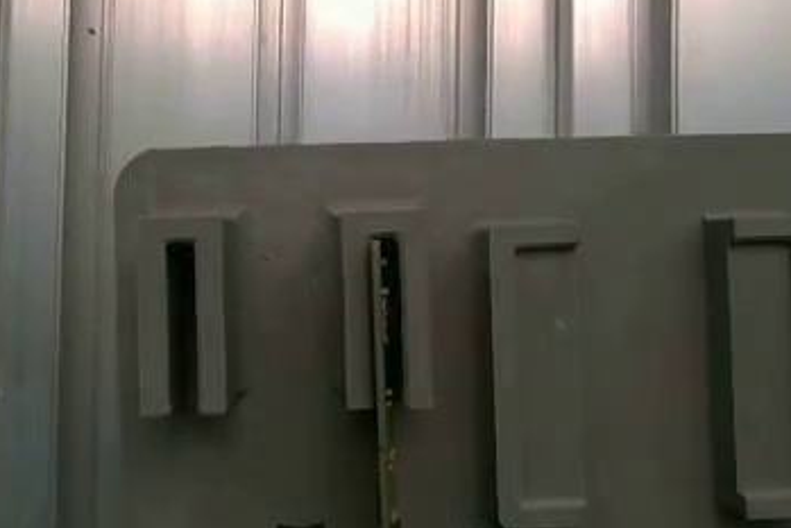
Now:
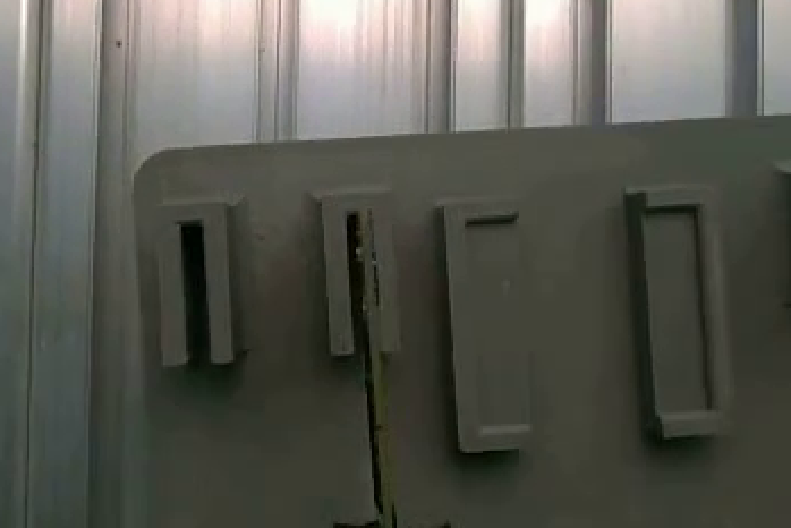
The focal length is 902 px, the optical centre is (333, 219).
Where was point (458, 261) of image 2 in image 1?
[500, 292]
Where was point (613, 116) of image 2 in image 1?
[680, 119]
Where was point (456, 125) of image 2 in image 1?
[493, 129]
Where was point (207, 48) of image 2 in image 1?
[196, 36]
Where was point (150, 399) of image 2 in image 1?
[127, 457]
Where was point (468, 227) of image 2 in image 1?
[517, 256]
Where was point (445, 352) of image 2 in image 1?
[482, 400]
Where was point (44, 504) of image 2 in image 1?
out of view
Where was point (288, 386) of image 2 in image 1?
[293, 441]
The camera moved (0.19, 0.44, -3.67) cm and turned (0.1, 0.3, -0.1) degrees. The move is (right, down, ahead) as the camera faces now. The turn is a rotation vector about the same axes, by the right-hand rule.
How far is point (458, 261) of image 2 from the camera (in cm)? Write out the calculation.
In image 1: (500, 292)
Lens distortion: small
With the camera's turn undone = (500, 292) rotated by (-0.1, -0.3, 0.1) degrees = (495, 294)
Shift in x = 495 - 458 = 37 px
Pixels from centre = 495 - 333 = 162 px
Depth = (focal length · move right - pixels from centre · move ahead) / shift = (902 · 0.19 - 162 · (-3.67)) / 37 = (171.38 - (-594.54)) / 37 = 765.92 / 37 = 20.7 cm
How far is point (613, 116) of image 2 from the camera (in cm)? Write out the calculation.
In image 1: (680, 119)
Lens distortion: small
With the camera's turn undone = (680, 119) rotated by (-0.1, -0.3, 0.1) degrees = (675, 121)
Shift in x = 675 - 613 = 62 px
Pixels from centre = 675 - 333 = 342 px
Depth = (focal length · move right - pixels from centre · move ahead) / shift = (902 · 0.19 - 342 · (-3.67)) / 62 = (171.38 - (-1255.14)) / 62 = 1426.52 / 62 = 23.0 cm
